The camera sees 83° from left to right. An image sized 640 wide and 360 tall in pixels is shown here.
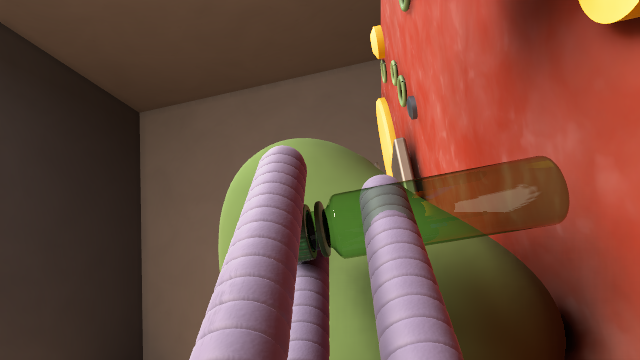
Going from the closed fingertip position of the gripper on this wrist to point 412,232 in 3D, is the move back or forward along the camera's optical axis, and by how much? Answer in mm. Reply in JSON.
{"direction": "back", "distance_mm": 39}

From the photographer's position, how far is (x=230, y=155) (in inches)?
107.47

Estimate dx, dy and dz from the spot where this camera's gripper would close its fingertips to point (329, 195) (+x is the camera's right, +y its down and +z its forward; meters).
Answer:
(0.003, 0.002, 0.040)

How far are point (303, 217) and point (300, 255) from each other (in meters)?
0.012

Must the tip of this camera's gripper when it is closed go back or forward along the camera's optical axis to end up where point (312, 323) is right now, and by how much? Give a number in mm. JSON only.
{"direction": "back", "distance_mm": 35}

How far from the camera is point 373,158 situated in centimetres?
254.0

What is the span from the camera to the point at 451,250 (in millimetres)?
161

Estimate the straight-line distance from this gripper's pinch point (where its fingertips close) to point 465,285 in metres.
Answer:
0.073

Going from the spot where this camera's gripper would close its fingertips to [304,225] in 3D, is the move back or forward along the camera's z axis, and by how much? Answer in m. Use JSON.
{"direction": "back", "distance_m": 0.026}

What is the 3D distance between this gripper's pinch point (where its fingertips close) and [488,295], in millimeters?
84

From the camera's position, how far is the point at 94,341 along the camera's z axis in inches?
82.54

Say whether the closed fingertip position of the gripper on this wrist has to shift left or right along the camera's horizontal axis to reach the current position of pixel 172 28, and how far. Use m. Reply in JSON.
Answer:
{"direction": "left", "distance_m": 0.861}

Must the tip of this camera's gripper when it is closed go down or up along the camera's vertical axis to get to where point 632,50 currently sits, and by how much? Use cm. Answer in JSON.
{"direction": "up", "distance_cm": 4.9}

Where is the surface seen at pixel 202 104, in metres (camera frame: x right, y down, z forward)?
(-0.937, -0.602, 2.879)

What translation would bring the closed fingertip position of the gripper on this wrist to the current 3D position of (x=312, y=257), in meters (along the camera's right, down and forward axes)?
(-0.004, 0.020, -0.022)

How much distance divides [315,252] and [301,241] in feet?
0.039

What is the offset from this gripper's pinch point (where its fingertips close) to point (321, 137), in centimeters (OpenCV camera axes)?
(0.9, -31.7, 250.2)

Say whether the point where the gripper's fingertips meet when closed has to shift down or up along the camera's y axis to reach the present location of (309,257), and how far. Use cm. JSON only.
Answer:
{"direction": "down", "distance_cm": 1.9}

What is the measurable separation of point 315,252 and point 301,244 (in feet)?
0.037

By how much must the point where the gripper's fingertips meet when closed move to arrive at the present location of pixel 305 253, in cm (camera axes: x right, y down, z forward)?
(-0.7, 1.8, -2.4)
